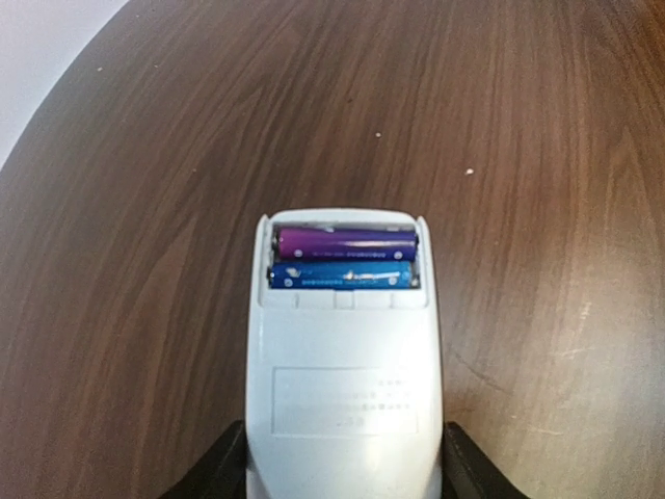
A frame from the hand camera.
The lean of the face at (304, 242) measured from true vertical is 74 deg.
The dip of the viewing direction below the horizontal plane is 62 deg.
